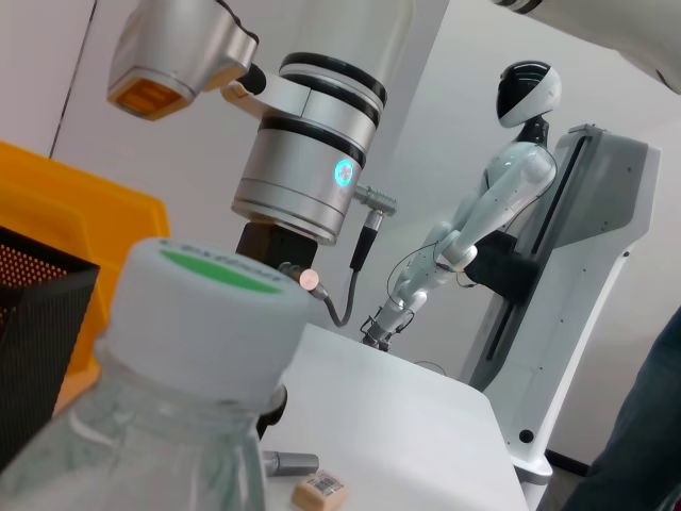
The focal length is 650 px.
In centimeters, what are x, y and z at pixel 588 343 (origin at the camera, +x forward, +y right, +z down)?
(285.8, 111.5, 37.4)

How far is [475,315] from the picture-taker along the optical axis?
8.454 ft

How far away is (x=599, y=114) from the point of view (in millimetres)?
2633

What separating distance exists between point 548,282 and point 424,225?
83.0 cm

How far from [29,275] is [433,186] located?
8.134ft

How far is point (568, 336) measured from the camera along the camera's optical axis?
79.36 inches

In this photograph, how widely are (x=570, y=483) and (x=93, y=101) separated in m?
2.775

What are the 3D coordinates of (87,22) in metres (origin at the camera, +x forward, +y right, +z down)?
(0.796, -0.299, -0.286)

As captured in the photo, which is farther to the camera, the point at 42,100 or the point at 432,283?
the point at 432,283

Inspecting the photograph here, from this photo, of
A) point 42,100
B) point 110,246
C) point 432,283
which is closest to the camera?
point 110,246

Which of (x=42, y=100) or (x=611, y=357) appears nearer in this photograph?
(x=42, y=100)

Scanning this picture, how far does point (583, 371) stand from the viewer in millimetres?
2883

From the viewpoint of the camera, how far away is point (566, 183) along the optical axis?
200.2cm

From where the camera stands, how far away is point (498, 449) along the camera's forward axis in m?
0.593

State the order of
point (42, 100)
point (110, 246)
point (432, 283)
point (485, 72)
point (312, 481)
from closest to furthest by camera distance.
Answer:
point (312, 481) < point (110, 246) < point (42, 100) < point (432, 283) < point (485, 72)

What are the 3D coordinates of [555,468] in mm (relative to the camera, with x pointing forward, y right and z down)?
(3014, 1022, 973)

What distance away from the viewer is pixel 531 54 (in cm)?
259.4

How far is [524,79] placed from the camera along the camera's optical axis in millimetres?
2023

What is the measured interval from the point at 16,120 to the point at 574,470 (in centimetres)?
293.3

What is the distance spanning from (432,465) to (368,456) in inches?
2.30

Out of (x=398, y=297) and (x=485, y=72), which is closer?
(x=398, y=297)

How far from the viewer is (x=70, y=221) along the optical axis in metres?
0.377

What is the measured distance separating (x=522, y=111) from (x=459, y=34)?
2.317 feet
